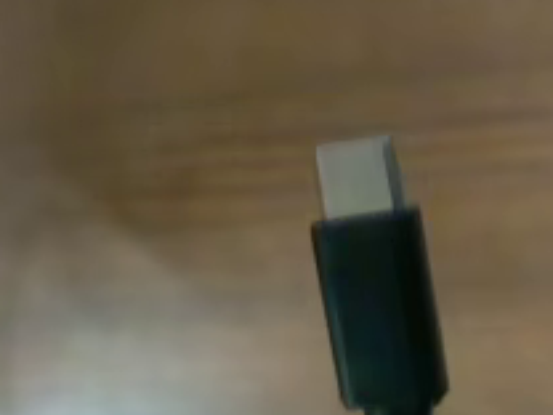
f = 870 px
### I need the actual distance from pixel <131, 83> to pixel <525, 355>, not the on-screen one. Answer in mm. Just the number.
217

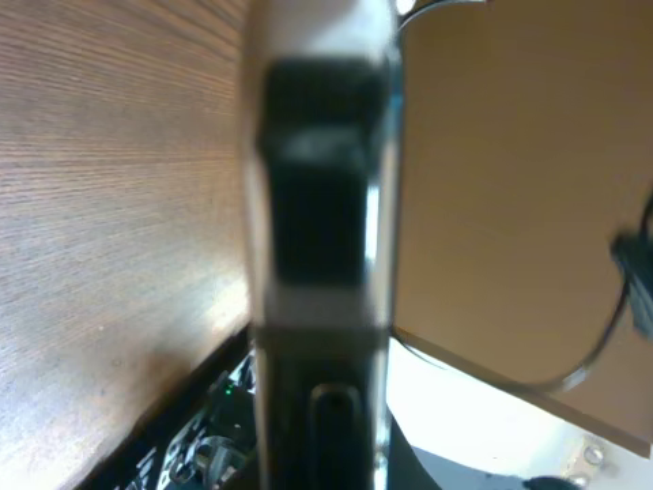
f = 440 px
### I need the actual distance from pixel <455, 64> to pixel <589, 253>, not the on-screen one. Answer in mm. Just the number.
446

